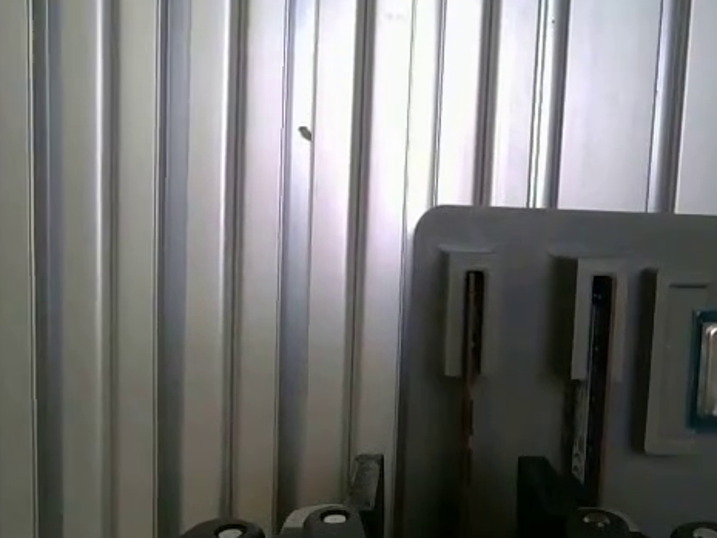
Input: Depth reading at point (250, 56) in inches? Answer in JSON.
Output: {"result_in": 7.9}
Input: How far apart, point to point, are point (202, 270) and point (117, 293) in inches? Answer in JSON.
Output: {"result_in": 1.1}
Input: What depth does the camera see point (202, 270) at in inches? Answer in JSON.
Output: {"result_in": 8.0}
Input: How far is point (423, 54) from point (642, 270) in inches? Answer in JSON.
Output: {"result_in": 3.8}
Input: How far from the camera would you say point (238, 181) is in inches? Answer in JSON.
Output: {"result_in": 7.9}
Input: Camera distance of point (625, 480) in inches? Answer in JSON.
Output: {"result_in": 7.4}
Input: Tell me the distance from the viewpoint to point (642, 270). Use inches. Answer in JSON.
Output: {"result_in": 7.2}
